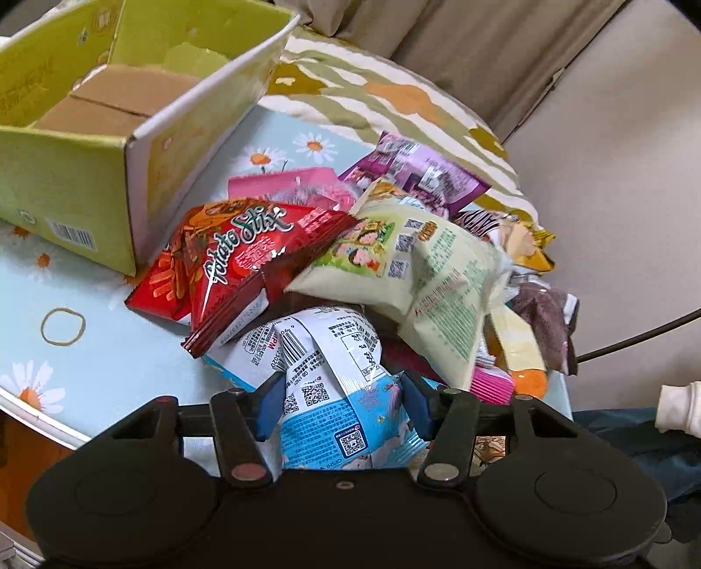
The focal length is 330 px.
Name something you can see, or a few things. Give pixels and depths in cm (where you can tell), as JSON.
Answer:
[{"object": "daisy-print table", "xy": [110, 350], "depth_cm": 17.5}, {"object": "red Potato Stix bag", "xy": [246, 258], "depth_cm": 15.9}, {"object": "pale green packet", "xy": [421, 272], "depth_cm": 16.3}, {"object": "open yellow-green cardboard box", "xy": [88, 193], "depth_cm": 12.8}, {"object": "rubber band", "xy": [62, 326]}]

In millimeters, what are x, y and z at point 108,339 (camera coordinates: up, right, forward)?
(-23, -159, 177)

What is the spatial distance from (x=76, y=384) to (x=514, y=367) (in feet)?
0.999

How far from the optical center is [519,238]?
30.1cm

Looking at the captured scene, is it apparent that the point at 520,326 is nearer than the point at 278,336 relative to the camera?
No

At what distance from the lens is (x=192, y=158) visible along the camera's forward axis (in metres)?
0.204

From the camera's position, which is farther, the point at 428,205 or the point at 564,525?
the point at 428,205

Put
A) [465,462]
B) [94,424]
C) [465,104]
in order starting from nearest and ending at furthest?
[465,462] < [94,424] < [465,104]

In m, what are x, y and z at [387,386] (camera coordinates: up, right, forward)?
(-0.036, 0.019, 0.143)

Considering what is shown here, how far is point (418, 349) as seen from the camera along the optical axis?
0.173 meters

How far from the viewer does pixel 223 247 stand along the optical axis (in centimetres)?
16.2

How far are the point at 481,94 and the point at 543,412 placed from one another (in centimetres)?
155.5

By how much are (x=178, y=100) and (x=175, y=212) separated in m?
0.120

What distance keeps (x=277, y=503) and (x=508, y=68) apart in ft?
5.234

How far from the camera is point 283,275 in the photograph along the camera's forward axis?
6.66 inches

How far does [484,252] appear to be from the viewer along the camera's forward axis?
176mm

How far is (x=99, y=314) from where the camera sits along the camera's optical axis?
180mm

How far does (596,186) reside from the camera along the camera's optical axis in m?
0.777
